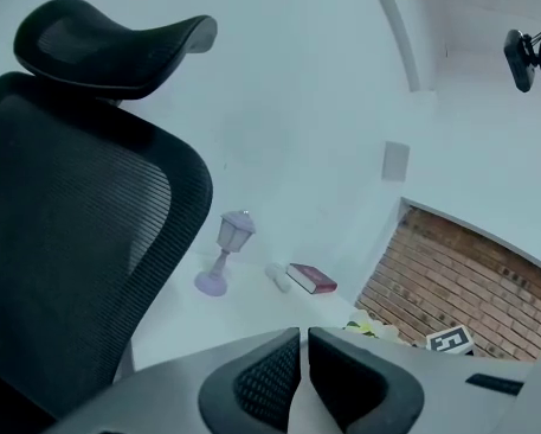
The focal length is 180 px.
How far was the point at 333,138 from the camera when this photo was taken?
2.106 ft

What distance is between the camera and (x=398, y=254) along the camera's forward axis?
3.033ft

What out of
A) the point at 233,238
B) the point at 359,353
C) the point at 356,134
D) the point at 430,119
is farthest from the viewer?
the point at 430,119

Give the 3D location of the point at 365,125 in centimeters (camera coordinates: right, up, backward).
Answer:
(41.6, 43.7, -71.6)

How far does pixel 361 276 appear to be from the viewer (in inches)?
37.44

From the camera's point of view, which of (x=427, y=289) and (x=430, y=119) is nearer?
(x=427, y=289)

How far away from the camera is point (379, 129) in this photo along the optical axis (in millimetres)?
784

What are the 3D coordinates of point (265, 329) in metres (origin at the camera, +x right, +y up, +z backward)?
(-0.016, -0.230, -0.328)

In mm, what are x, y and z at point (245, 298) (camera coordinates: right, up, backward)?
(-65, -196, -410)

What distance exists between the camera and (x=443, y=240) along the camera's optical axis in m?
0.752

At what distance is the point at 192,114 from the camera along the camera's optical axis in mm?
386

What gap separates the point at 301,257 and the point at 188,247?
65.0 cm

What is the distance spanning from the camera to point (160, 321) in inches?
9.02

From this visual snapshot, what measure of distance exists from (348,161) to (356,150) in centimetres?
7.7

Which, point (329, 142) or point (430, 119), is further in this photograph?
point (430, 119)

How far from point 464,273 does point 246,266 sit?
1.150 m

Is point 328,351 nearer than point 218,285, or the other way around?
point 328,351

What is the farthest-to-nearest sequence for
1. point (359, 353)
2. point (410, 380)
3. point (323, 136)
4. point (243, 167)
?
point (323, 136) → point (243, 167) → point (359, 353) → point (410, 380)

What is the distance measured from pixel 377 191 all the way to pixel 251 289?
0.918 m

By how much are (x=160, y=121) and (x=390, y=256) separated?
1.252 metres

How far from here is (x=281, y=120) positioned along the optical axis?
509 mm

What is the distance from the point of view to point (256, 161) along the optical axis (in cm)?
51.7

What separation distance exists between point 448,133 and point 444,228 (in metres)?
0.623
